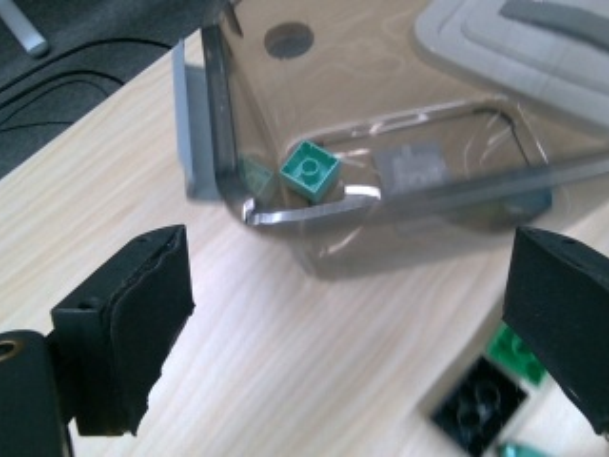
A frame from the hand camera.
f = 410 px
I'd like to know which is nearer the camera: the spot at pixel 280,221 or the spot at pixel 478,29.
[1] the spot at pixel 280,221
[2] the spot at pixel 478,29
1
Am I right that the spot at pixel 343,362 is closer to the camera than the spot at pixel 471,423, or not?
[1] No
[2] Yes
1
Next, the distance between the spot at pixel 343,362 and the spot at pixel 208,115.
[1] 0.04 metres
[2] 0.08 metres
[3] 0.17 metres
3
